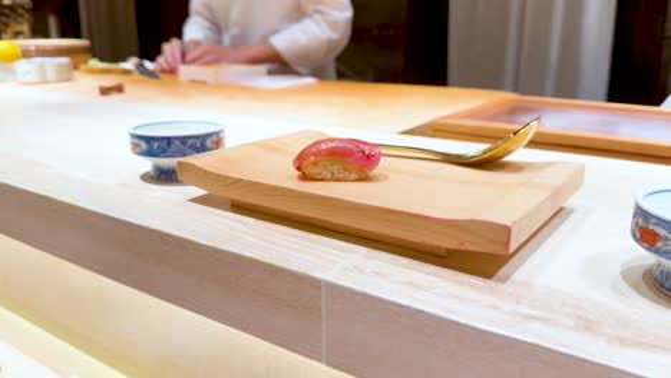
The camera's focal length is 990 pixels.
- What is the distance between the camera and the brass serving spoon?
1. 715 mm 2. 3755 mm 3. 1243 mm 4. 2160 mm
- 1
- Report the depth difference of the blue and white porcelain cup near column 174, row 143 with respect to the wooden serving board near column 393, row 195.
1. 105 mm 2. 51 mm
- 1
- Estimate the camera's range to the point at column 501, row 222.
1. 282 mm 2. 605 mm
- 2
